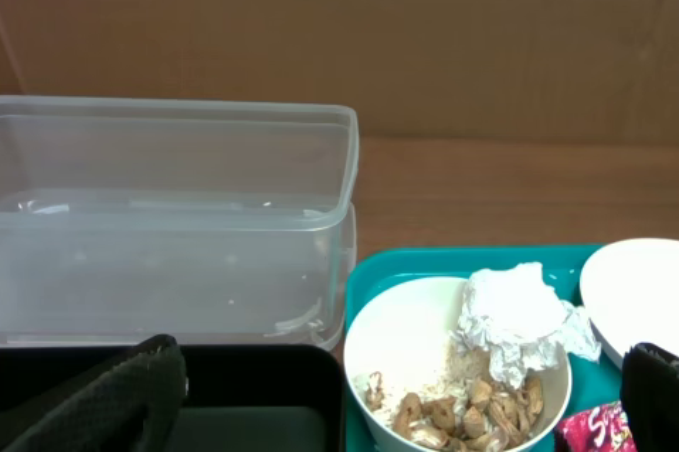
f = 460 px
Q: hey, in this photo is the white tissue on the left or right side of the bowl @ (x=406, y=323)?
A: right
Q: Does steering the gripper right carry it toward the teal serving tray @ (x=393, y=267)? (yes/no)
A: no
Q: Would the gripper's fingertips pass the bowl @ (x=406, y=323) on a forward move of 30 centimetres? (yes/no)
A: yes
